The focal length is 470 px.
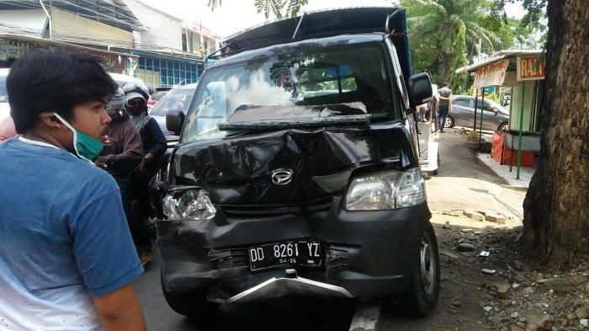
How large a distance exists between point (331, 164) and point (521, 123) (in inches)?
402

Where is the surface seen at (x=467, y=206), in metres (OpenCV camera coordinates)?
(3.01, 0.72, 8.24)

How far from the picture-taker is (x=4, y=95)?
6254 mm

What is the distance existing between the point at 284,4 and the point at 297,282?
3141mm

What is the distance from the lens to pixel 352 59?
3955 mm

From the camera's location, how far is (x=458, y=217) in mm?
7352

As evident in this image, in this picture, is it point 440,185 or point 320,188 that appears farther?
point 440,185

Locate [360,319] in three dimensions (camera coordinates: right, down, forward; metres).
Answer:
(0.42, 0.99, 3.05)

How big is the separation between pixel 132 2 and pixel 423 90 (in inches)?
1552

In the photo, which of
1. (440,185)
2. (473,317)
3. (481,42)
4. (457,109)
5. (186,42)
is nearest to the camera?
(473,317)

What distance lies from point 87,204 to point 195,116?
2.85 m

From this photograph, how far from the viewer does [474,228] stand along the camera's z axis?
21.0ft

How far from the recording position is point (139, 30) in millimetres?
35656

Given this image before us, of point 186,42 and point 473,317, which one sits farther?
point 186,42

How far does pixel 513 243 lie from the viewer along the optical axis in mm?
4957

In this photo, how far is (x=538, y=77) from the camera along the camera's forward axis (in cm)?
1095

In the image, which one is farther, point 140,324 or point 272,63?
point 272,63

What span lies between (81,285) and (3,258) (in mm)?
229

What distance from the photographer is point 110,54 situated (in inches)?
894

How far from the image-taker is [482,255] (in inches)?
196

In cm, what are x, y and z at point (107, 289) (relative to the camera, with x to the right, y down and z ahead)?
(-54, 35, 136)

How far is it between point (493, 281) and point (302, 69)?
8.41 feet

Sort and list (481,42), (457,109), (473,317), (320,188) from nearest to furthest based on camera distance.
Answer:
(320,188) < (473,317) < (457,109) < (481,42)
